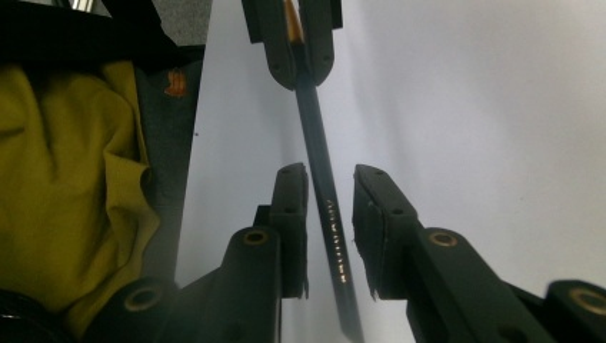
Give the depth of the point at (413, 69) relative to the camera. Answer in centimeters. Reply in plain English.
The z-distance from the camera to the point at (413, 69) is 18.7 cm.
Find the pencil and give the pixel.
(322, 177)
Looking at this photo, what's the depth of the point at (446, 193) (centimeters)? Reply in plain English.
In this image, the depth of the point at (446, 193) is roughly 16.4 cm.
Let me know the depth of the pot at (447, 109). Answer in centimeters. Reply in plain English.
I can't tell, because I don't see any pot.
